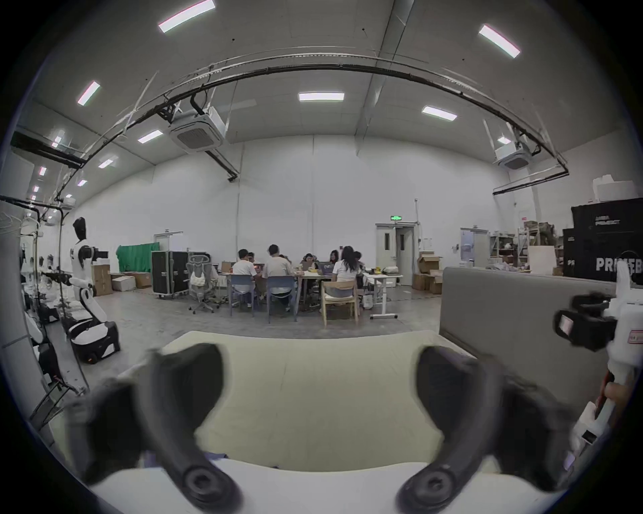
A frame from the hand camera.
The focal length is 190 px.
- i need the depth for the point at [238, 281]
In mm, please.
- Close to 3283 millimetres.
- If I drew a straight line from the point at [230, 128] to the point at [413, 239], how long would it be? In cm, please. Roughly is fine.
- The distance is about 754 centimetres.
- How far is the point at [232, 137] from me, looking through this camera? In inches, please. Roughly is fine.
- Close to 219 inches.
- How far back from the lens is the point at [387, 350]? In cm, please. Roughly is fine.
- I'd say 107 centimetres.
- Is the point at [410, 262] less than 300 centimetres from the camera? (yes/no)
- no
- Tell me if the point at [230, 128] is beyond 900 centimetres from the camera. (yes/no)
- no
